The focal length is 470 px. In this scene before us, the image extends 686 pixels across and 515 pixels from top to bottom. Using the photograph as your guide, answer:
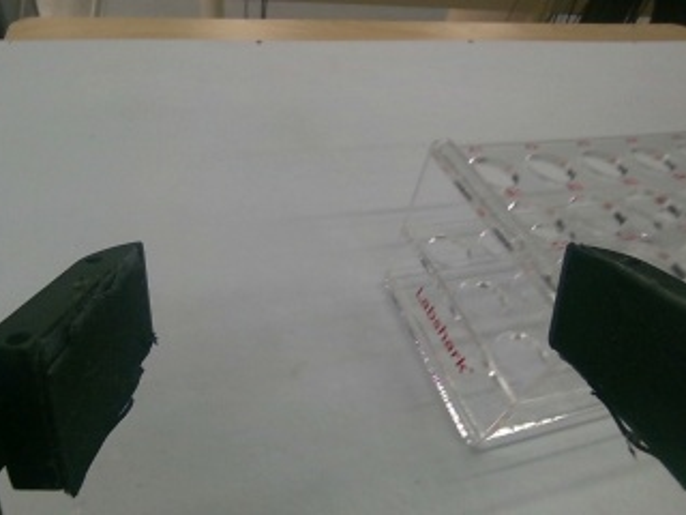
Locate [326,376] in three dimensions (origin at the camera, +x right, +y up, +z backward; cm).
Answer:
(-0.6, -4.4, -17.4)

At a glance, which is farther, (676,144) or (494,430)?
(676,144)

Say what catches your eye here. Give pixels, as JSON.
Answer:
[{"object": "clear rack", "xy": [534, 267]}]

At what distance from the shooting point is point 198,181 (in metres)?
0.238

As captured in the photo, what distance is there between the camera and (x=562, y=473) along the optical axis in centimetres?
16.6

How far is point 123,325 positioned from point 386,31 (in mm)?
483

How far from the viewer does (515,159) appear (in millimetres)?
166

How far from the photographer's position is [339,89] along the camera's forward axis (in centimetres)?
33.7

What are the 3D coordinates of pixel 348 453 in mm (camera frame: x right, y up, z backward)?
(1, -65, -156)

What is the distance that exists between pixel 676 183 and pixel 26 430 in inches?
8.15

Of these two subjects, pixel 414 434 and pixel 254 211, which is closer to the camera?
pixel 414 434

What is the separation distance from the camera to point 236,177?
0.810 feet

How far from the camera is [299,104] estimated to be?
312mm

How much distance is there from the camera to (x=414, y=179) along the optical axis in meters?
0.274

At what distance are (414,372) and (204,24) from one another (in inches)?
15.43

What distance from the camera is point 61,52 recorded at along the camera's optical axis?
1.017 feet

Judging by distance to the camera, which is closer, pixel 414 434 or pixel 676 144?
pixel 414 434

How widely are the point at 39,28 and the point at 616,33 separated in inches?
24.79
